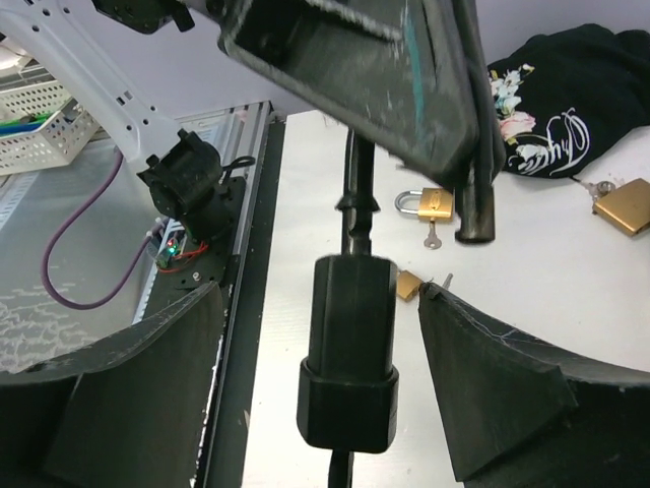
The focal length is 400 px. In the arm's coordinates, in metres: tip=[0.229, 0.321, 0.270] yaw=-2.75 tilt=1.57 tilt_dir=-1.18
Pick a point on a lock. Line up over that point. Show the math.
Lock: pixel (437, 200)
Going straight down, the gripper lands at: (379, 446)
Gap right in the picture ≈ 0.097 m
Gap up in the picture ≈ 0.266 m
Picture right, in the arm's axes = (cos(yaw), sin(yaw)) = (cos(-2.75), sin(-2.75)) = (-0.924, -0.382)
Picture up, in the arm's axes = (-sin(yaw), cos(yaw)) = (0.382, -0.924)
Move = gap right × picture right + gap up × picture up = 0.097 × (-0.924, -0.382) + 0.266 × (0.382, -0.924) = (0.012, -0.283) m
Target = tip + move = (0.229, 0.321) + (0.012, -0.283) = (0.241, 0.038) m
Distance to move = √(0.012² + (-0.283)²) = 0.283 m
Lined up before moving (within 0.02 m)? 0.283 ≥ 0.02, so no
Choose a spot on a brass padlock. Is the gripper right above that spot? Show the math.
Brass padlock: pixel (624, 207)
Going straight down, the gripper lands at: (379, 446)
Gap right in the picture ≈ 0.285 m
Gap up in the picture ≈ 0.214 m
Picture right, in the arm's axes = (cos(yaw), sin(yaw)) = (cos(-2.75), sin(-2.75)) = (-0.924, -0.382)
Picture up, in the arm's axes = (-sin(yaw), cos(yaw)) = (0.382, -0.924)
Move = gap right × picture right + gap up × picture up = 0.285 × (-0.924, -0.382) + 0.214 × (0.382, -0.924) = (-0.182, -0.307) m
Target = tip + move = (0.229, 0.321) + (-0.182, -0.307) = (0.047, 0.014) m
Distance to move = √((-0.182)² + (-0.307)²) = 0.357 m
Lined up (within 0.02 m)? 0.357 ≥ 0.02, so no
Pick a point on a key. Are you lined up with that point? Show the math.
Key: pixel (432, 241)
Going straight down, the gripper lands at: (379, 446)
Gap right in the picture ≈ 0.083 m
Gap up in the picture ≈ 0.216 m
Picture right, in the arm's axes = (cos(yaw), sin(yaw)) = (cos(-2.75), sin(-2.75)) = (-0.924, -0.382)
Picture up, in the arm's axes = (-sin(yaw), cos(yaw)) = (0.382, -0.924)
Move = gap right × picture right + gap up × picture up = 0.083 × (-0.924, -0.382) + 0.216 × (0.382, -0.924) = (0.006, -0.231) m
Target = tip + move = (0.229, 0.321) + (0.006, -0.231) = (0.235, 0.090) m
Distance to move = √(0.006² + (-0.231)²) = 0.231 m
Lined up (within 0.02 m)? 0.231 ≥ 0.02, so no
